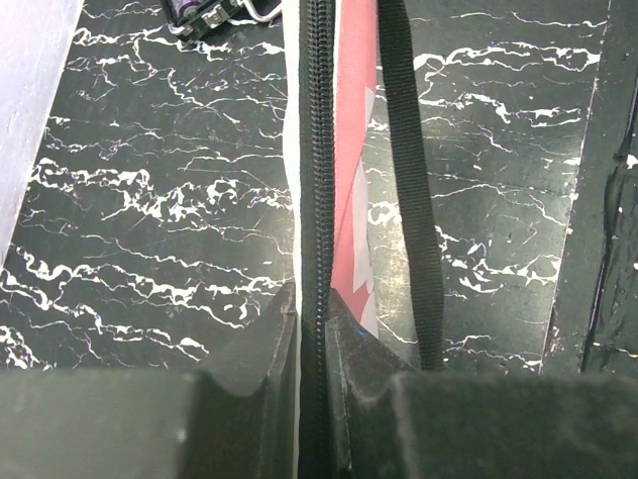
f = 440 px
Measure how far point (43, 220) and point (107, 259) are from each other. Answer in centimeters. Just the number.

13.4

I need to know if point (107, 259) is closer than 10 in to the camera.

no

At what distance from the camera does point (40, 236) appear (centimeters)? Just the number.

61.1

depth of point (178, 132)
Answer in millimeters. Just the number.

566

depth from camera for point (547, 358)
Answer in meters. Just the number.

0.400

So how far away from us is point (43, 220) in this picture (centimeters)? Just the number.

61.5

